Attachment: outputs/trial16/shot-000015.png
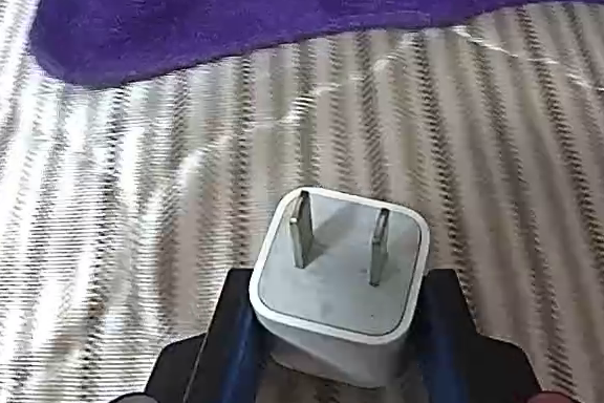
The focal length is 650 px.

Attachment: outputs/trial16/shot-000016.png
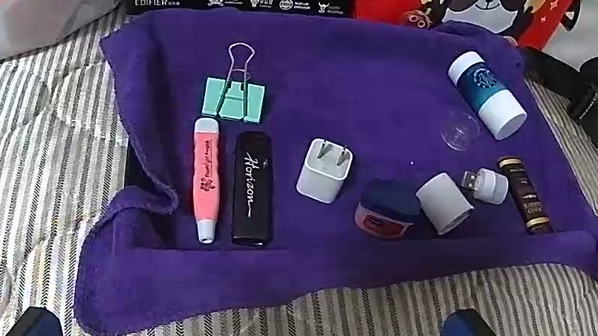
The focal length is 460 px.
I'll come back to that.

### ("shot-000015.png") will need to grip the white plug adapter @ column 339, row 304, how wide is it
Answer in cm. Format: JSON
{"answer_cm": 2.7}

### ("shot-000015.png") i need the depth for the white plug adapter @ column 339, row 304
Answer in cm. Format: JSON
{"answer_cm": 10.1}

